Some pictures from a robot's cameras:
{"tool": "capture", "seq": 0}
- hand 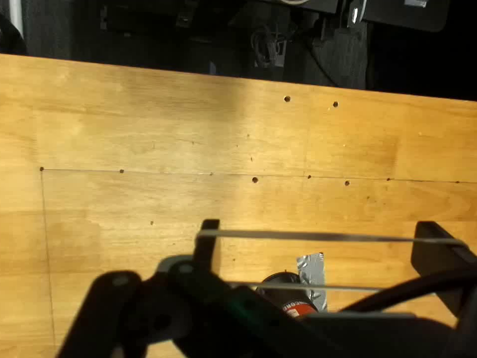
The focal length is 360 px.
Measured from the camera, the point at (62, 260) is 21.1 in away.
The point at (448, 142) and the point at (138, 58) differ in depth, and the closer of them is the point at (448, 142).
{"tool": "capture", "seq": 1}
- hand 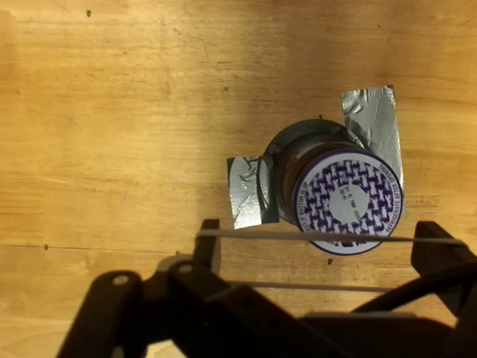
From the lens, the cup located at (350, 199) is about 8.2 in away.
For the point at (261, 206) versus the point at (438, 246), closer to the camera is the point at (438, 246).
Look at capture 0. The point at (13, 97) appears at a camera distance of 18.8 in.
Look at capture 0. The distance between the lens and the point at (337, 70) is 55.4 in.
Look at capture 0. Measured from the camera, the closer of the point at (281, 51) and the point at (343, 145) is the point at (343, 145).
